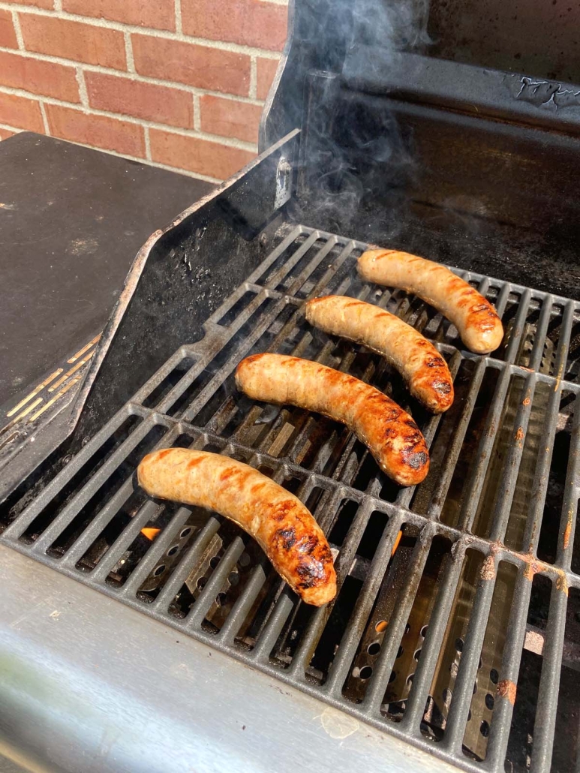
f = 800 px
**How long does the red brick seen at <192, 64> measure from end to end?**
Around 0.163 m

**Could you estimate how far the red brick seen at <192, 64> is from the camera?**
Around 1.091 m

